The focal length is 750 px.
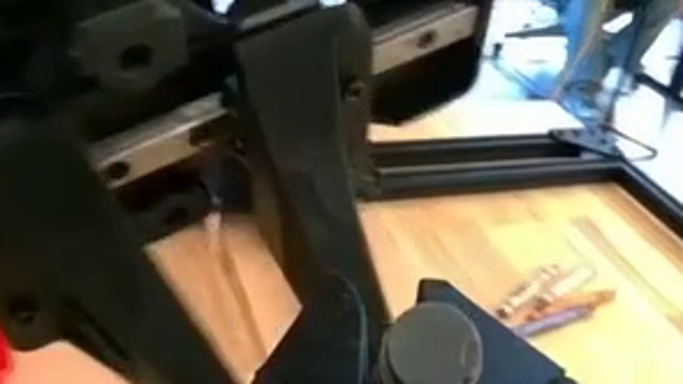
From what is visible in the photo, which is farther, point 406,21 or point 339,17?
point 406,21

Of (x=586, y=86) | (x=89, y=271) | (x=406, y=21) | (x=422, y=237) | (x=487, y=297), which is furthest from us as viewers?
(x=586, y=86)

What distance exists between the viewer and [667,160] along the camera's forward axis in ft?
9.34

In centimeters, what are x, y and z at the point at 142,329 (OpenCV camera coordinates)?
(-3.4, 2.4, 12.8)

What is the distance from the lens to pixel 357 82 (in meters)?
0.16

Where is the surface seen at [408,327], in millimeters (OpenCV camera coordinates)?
(7, 15, 82)

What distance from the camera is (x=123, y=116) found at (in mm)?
156

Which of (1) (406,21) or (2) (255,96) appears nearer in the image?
(2) (255,96)

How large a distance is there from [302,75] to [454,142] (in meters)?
0.63

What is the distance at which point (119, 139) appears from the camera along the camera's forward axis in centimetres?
15.7

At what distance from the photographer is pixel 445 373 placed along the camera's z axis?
0.251ft

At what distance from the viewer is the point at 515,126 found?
2.679 ft

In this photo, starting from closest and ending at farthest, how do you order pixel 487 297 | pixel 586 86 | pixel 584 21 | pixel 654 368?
pixel 654 368 < pixel 487 297 < pixel 584 21 < pixel 586 86

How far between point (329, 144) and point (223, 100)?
0.03 metres

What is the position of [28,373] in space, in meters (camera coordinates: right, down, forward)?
(-0.190, 0.111, 0.454)

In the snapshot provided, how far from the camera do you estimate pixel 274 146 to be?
14.3cm

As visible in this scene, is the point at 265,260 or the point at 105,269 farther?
the point at 265,260

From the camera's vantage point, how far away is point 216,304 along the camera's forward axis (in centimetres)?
53.0

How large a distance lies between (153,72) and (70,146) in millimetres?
28

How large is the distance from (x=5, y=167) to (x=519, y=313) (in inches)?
18.98

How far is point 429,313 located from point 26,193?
0.08 meters

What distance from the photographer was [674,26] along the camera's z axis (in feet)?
11.70
